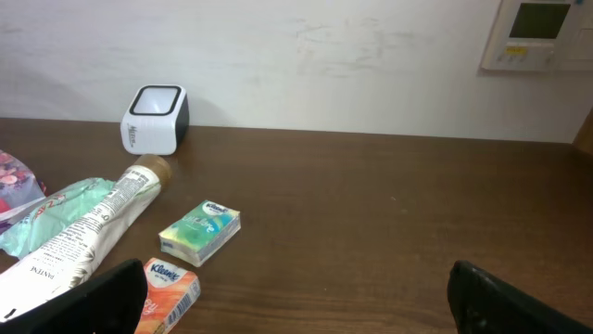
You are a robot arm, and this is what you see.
[request] If you read the photo like a line of Hebrew text, does the orange pack at (173, 283) come after or before the middle?
[reply] After
[request] If the white tube were packed so it is in the same image column as the green tissue pack at (192, 239), would that mean pushing it left?
[reply] No
[request] Which side edge of the image does the white tube fail to be nearer to than the green tissue pack at (192, 239), left or right?
[reply] Right
